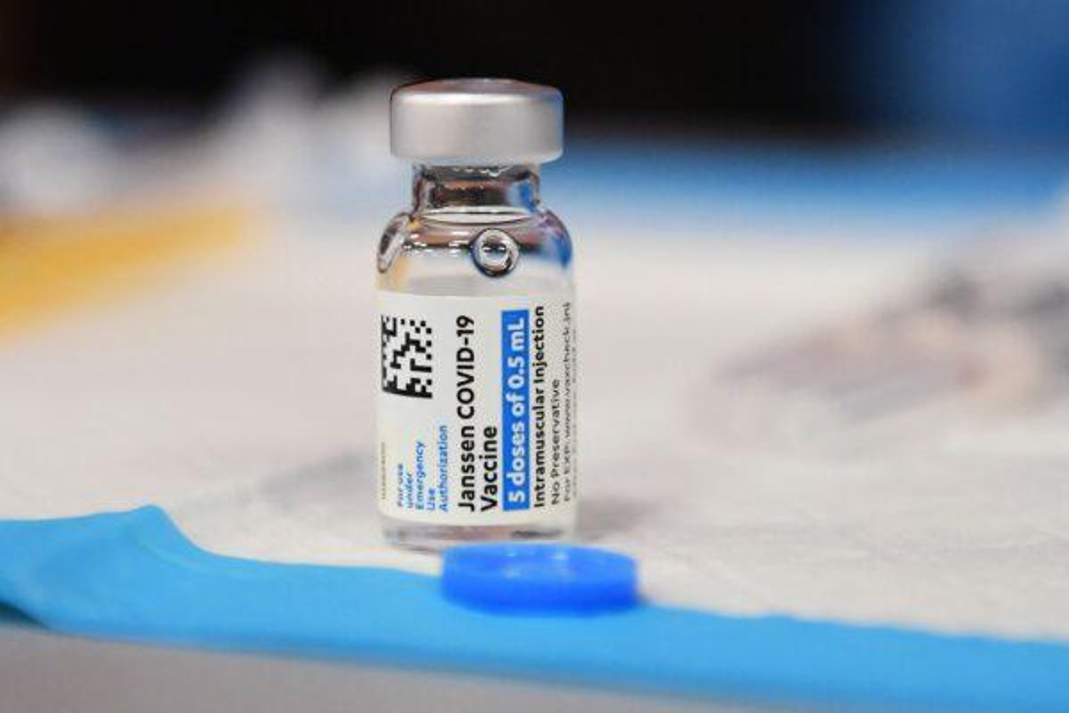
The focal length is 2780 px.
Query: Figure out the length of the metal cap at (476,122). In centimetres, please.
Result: 1.4 cm.
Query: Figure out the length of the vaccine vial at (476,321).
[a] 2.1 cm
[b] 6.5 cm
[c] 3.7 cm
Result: [c]
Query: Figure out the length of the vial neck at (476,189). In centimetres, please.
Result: 1.0 cm.
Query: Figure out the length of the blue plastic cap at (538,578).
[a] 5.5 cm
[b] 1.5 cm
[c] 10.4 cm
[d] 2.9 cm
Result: [b]
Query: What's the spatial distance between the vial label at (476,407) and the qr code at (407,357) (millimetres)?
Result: 7 mm.
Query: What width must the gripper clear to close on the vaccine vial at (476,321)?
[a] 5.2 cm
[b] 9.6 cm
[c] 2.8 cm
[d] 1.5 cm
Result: [d]
